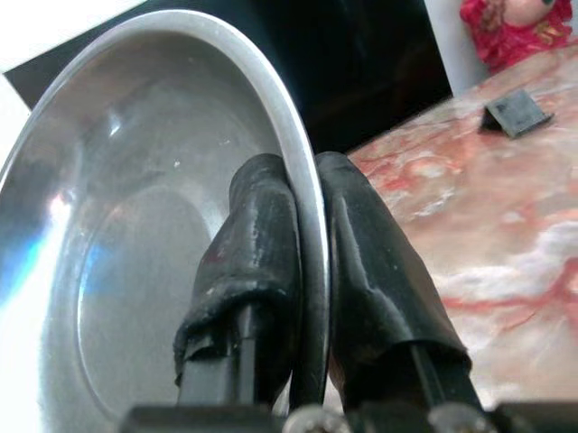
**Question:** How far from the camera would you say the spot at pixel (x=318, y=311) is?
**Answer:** 2.5 in

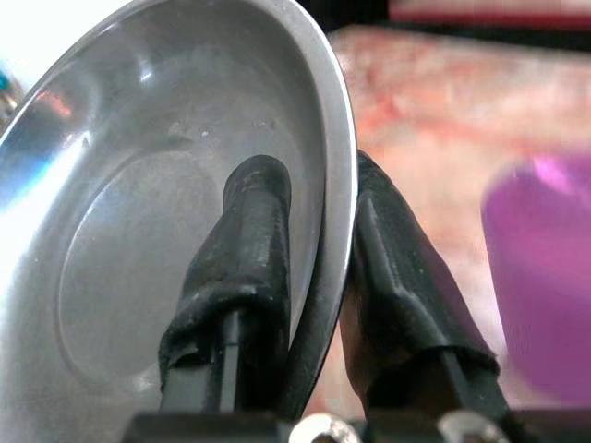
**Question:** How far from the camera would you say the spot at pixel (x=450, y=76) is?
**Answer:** 18.1 in

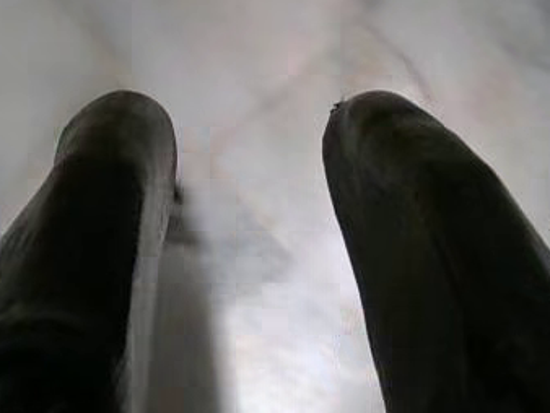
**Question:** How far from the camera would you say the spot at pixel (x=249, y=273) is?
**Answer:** 24.6 in

